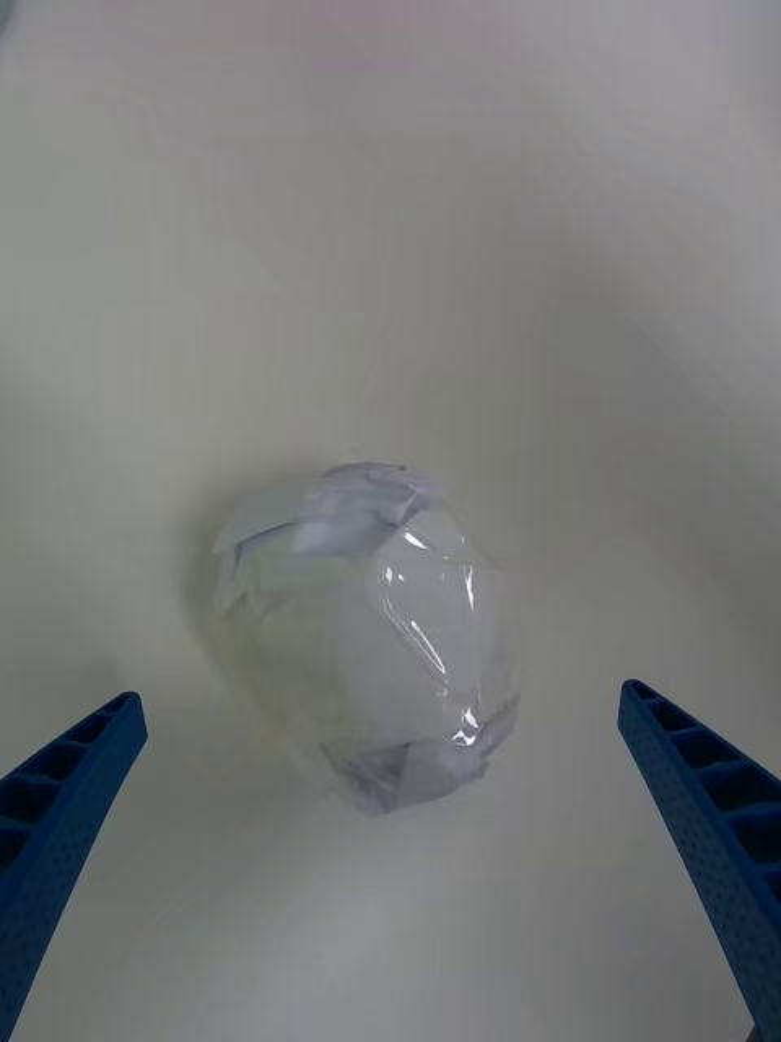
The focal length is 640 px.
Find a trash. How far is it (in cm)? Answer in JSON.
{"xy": [376, 652], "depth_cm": 12.4}
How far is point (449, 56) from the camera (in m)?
0.255
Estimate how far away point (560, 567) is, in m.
0.218
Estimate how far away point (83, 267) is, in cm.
18.9
